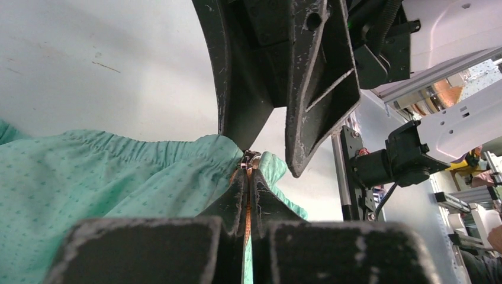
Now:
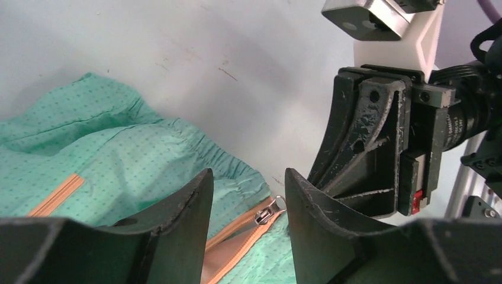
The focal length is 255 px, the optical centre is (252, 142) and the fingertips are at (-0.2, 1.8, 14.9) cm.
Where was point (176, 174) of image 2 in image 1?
[85, 186]
